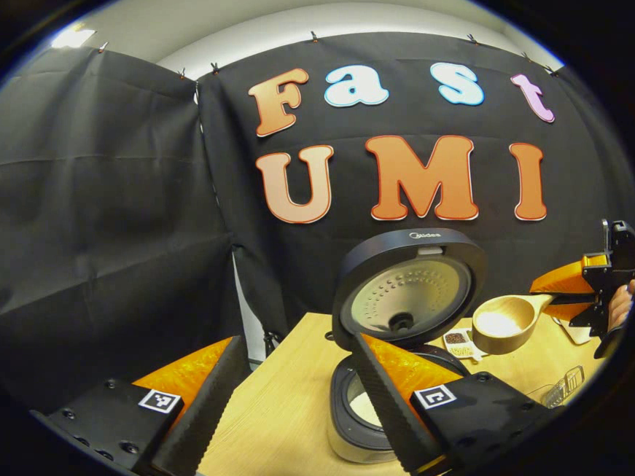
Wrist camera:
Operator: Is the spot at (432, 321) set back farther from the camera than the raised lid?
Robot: Yes
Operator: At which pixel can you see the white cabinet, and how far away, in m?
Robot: I can't tell, because I don't see any white cabinet.
